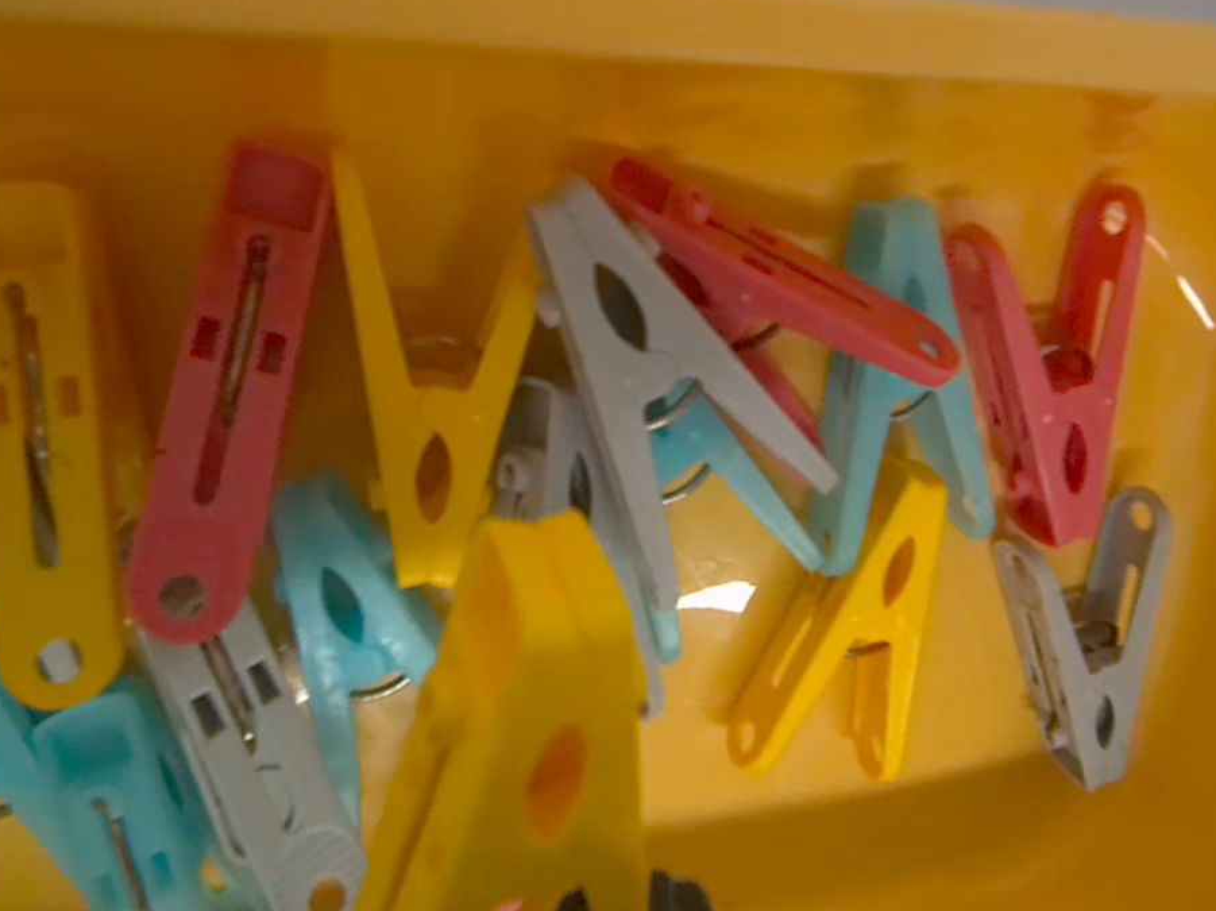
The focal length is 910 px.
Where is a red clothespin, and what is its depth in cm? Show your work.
Pixel: (201, 525)
Edge pixels: (172, 384), (286, 412)
Apparent size = sqrt((286 - 172)^2 + (412 - 384)^2) = 117 px
True size: about 1.2 cm
Distance = focal length * true size / apparent size = 910 * 1.2 / 117 = 9.3 cm
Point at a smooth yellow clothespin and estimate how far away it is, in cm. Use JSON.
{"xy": [57, 413], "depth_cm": 9.8}
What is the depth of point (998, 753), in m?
0.174
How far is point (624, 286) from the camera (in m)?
0.110
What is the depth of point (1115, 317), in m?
0.142
